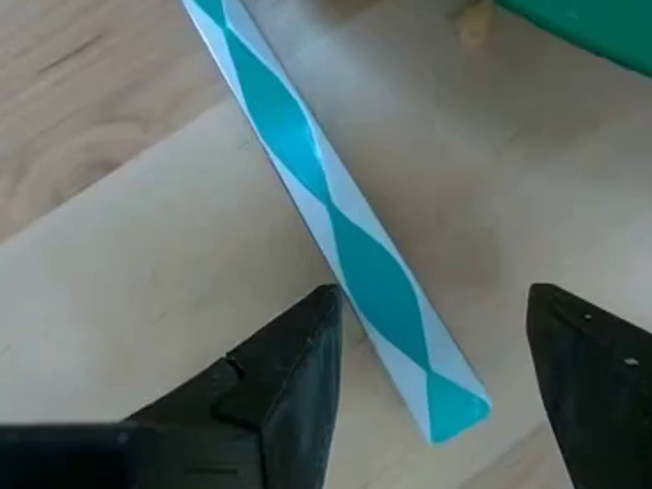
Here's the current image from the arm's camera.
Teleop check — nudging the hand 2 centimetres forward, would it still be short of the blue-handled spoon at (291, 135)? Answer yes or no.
No.

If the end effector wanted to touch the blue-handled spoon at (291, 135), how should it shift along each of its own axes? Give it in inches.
Left 1.1 inches, up 1.3 inches, forward 0.4 inches.

